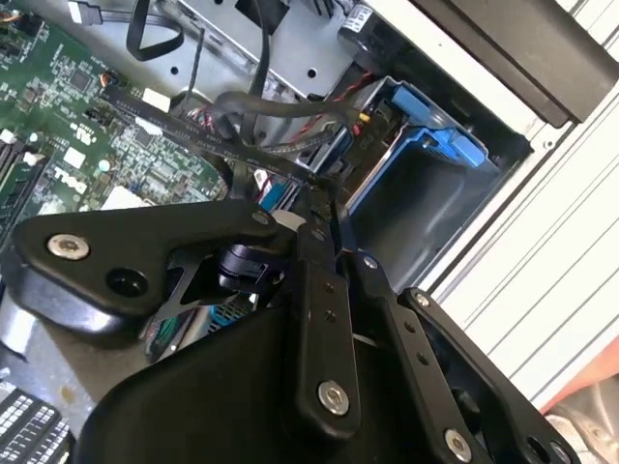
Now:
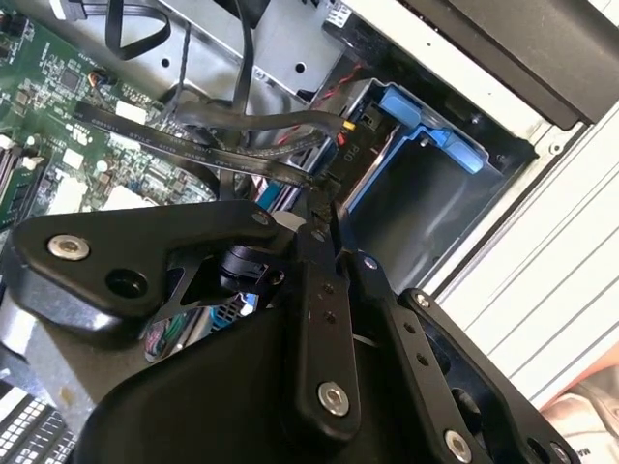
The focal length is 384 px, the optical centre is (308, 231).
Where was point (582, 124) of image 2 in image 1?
[571, 123]
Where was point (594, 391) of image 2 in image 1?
[573, 413]
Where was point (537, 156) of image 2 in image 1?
[532, 150]
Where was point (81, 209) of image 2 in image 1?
[78, 208]
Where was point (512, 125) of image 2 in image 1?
[510, 121]
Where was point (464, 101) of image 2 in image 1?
[469, 97]
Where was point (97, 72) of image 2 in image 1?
[109, 74]
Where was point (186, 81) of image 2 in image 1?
[194, 88]
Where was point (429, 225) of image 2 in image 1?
[429, 223]
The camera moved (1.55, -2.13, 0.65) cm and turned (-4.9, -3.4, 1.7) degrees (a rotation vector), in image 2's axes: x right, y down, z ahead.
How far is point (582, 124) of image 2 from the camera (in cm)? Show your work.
Match in image 1: (571, 123)
Lens distortion: small
Without the rotation = (571, 123) rotated by (4.9, 3.4, -1.7) degrees = (611, 72)
Shift in y = 72 - 124 = -52 px
Pixels from centre = 72 - 231 = -159 px
Depth = (focal length * move down - pixels from centre * move ahead) / shift = (384 * (-2.13) - (-159) * 0.65) / (-52) = (-817.92 - (-103.35)) / (-52) = -714.57 / (-52) = 13.7 cm
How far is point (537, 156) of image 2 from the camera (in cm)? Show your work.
Match in image 1: (532, 150)
Lens distortion: small
Without the rotation = (532, 150) rotated by (4.9, 3.4, -1.7) degrees = (566, 104)
Shift in y = 104 - 156 = -52 px
Pixels from centre = 104 - 231 = -127 px
Depth = (focal length * move down - pixels from centre * move ahead) / shift = (384 * (-2.13) - (-127) * 0.65) / (-52) = (-817.92 - (-82.55)) / (-52) = -735.37 / (-52) = 14.1 cm
